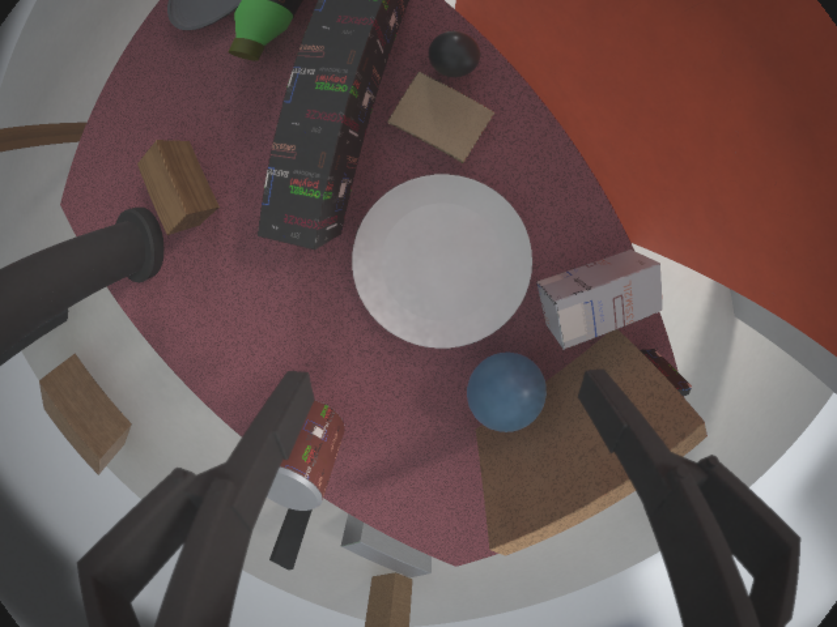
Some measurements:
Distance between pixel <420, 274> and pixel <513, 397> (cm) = 13.0
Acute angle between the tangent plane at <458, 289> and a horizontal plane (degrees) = 0
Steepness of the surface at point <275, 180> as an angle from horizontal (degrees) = 0
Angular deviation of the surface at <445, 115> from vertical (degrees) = 90
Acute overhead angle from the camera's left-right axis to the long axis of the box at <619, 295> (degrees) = 21
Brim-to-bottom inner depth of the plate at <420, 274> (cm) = 0.9
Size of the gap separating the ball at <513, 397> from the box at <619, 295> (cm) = 2.9
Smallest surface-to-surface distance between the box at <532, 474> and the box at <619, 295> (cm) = 3.1
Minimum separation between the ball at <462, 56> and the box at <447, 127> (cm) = 0.7
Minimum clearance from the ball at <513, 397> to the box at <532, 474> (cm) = 1.1
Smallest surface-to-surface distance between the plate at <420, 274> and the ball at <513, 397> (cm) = 1.8
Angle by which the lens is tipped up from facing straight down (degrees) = 24
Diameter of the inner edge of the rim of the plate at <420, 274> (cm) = 15.1
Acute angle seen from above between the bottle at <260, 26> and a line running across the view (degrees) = 66
